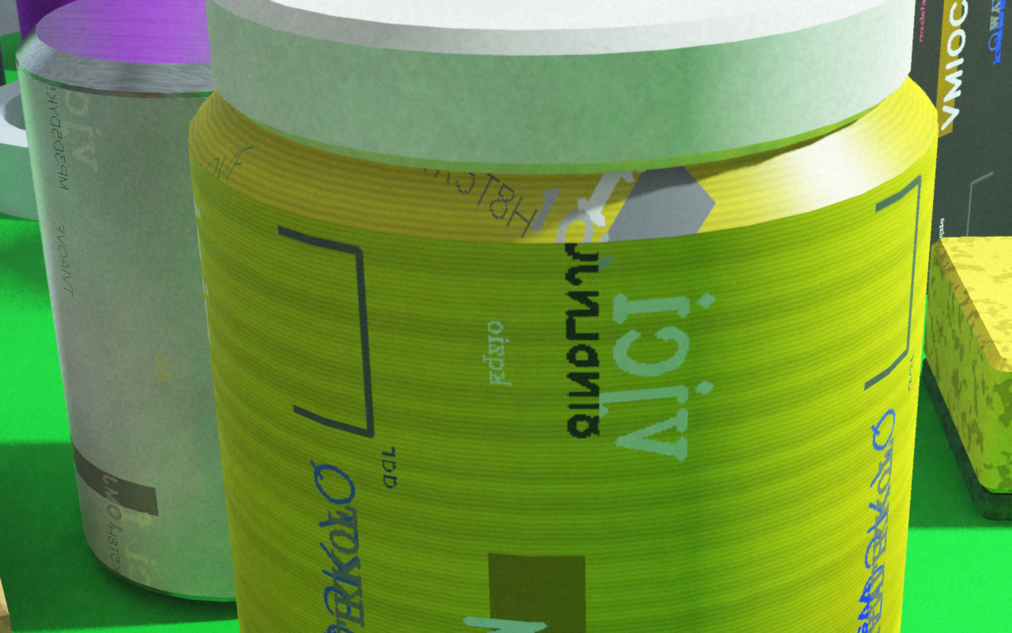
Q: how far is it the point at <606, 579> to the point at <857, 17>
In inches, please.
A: 2.5 inches
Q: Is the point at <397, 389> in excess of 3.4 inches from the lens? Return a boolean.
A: true
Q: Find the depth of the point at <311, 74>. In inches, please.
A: 7.0 inches
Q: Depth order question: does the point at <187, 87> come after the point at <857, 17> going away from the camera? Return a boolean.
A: true
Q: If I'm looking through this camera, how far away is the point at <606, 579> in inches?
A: 7.4 inches
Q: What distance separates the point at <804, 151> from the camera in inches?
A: 7.2 inches
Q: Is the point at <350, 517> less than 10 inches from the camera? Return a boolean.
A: true
